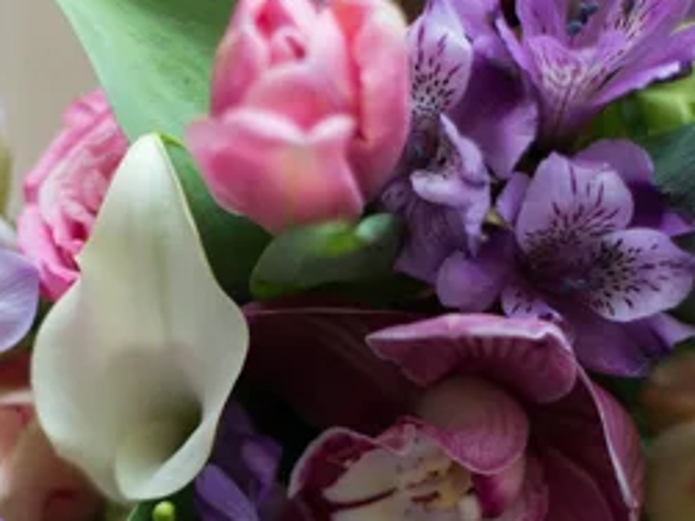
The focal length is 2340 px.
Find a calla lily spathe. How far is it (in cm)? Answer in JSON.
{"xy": [139, 342], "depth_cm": 49.5}
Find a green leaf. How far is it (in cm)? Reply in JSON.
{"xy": [156, 65], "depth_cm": 51.8}
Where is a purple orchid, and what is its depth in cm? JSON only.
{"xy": [455, 500], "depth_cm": 50.4}
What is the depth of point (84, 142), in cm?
53.7
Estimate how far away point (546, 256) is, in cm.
48.8
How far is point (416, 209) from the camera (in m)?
0.488
